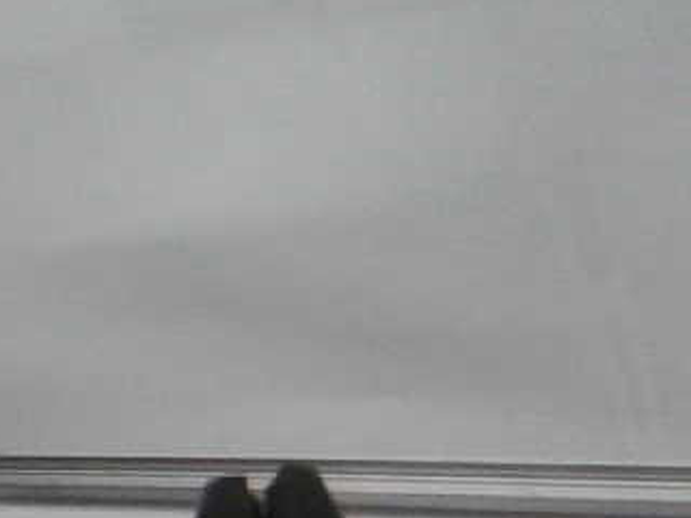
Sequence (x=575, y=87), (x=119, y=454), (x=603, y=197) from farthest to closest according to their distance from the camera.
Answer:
(x=119, y=454) → (x=603, y=197) → (x=575, y=87)

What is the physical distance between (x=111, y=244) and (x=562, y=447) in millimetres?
117

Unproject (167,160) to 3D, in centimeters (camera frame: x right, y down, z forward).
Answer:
(-3.1, -1.7, 18.0)

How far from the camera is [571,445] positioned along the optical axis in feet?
0.818

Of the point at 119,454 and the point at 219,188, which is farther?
the point at 119,454

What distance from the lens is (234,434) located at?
0.266 metres

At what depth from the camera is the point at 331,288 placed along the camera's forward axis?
206mm

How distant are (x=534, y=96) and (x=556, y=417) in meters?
0.104

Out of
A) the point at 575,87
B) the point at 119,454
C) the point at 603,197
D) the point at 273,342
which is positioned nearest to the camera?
the point at 575,87

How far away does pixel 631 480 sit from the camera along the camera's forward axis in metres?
0.259

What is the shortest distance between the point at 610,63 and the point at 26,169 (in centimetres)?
10.1

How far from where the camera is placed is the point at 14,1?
15.3 cm

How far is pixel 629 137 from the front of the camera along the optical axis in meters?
0.160

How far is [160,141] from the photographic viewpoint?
0.175m

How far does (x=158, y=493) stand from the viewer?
0.294 meters

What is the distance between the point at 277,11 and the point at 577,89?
0.044 metres

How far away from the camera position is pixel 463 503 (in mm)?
283

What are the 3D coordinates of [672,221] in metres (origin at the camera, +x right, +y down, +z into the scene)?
(0.053, -0.006, 0.176)

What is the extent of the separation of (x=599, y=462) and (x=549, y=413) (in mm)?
26

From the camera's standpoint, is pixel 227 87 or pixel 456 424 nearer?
pixel 227 87

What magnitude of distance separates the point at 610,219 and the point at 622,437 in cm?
8.2

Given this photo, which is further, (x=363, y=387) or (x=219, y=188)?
(x=363, y=387)

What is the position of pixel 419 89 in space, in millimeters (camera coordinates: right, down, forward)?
(11, -25, 157)
